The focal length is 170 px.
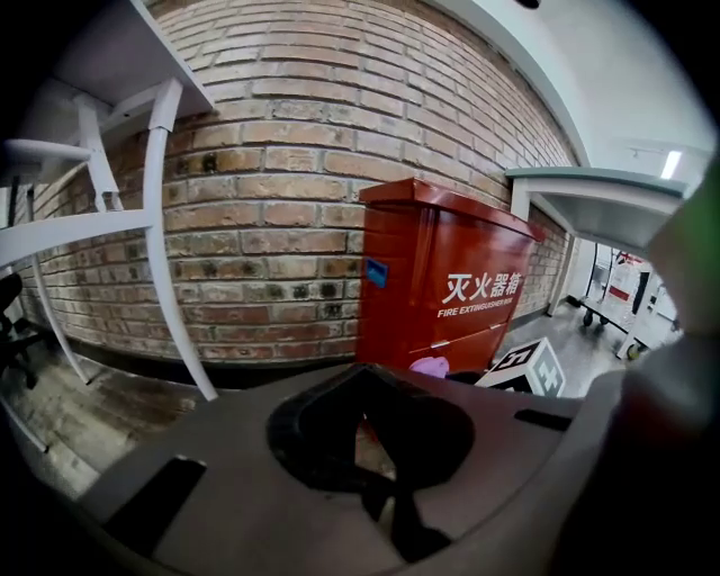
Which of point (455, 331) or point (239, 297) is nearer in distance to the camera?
point (455, 331)

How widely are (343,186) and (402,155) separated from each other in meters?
0.165

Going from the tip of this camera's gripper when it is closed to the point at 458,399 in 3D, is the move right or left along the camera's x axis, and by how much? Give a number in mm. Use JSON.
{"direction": "right", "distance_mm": 31}

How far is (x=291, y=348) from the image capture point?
0.436 metres

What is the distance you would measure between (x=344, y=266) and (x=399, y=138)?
1.107 feet

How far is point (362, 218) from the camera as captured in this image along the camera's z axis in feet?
1.222

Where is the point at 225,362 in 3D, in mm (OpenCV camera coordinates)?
(-392, 229, 389)

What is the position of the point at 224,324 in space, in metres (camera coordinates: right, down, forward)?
(-0.347, 0.104, 0.358)

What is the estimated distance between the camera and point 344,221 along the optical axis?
363 mm

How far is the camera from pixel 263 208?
30.4cm

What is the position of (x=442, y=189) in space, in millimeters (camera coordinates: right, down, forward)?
(82, -95, 149)

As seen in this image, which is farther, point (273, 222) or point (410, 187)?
point (273, 222)

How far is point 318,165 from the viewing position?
30.5cm

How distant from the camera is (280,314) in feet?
1.294

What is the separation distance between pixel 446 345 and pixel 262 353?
0.456 m

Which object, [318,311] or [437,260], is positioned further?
[318,311]

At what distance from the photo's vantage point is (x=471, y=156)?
1.276 ft

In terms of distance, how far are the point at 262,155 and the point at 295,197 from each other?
0.113 meters

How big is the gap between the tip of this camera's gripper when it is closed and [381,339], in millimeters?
181

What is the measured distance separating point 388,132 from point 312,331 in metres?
0.532

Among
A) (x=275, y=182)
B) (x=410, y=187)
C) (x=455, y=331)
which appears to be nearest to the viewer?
(x=410, y=187)

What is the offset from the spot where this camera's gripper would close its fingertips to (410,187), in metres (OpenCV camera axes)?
(0.039, -0.146, 0.037)

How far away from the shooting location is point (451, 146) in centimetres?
36.4

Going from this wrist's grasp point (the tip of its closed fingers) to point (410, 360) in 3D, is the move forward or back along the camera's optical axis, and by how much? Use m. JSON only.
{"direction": "forward", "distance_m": 0.129}

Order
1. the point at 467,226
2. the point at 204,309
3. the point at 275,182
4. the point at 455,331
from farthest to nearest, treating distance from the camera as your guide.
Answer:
the point at 204,309 → the point at 275,182 → the point at 455,331 → the point at 467,226

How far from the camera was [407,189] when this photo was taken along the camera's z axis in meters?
0.151

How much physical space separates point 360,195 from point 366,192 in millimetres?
31
